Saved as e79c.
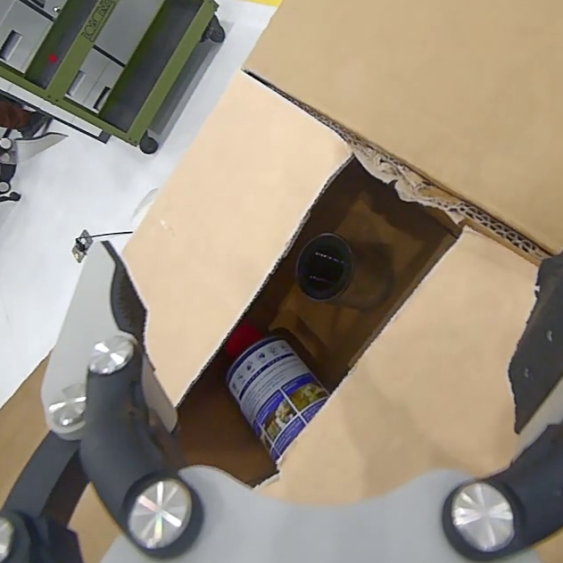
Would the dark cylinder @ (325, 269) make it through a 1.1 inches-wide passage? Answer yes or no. no
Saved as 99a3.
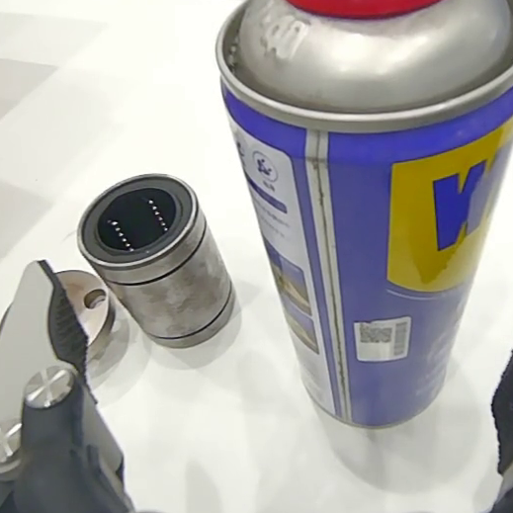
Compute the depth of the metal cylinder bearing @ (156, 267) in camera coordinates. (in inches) 7.2 inches
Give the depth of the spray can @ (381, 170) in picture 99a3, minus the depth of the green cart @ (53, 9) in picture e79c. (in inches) -56.2 inches
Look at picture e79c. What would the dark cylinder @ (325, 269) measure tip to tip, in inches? 3.2 inches
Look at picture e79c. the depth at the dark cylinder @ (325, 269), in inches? 13.1 inches
